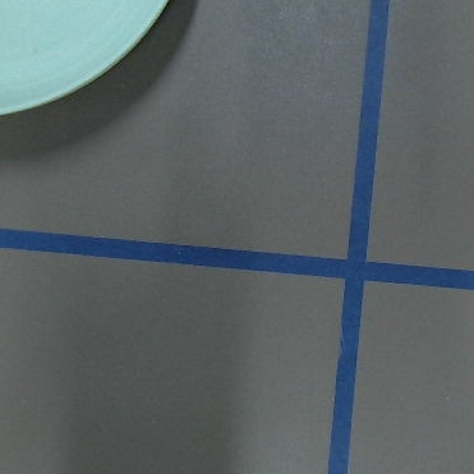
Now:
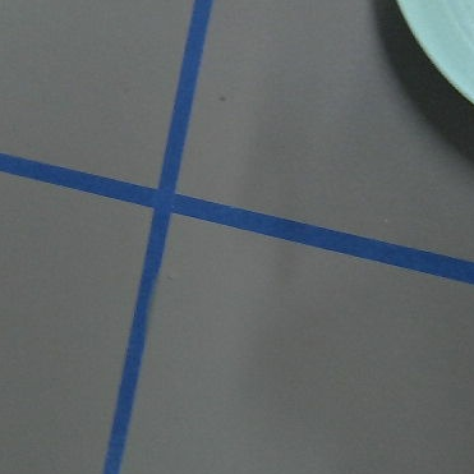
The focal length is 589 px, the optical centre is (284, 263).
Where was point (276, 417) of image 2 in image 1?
out of view
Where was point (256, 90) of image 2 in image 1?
out of view
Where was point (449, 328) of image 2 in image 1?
out of view
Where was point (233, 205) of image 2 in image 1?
out of view
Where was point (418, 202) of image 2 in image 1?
out of view
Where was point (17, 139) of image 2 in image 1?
out of view
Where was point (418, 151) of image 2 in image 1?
out of view
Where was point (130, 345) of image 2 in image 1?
out of view
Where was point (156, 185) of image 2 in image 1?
out of view
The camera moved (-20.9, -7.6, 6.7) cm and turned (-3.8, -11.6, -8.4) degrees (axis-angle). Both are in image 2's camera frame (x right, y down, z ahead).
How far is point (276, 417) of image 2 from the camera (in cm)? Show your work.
In image 1: out of view, so can't triangulate
Depth by eye ≈ 30.1 cm
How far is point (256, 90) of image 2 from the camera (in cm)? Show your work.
In image 1: out of view, so can't triangulate
Depth by eye ≈ 29.6 cm
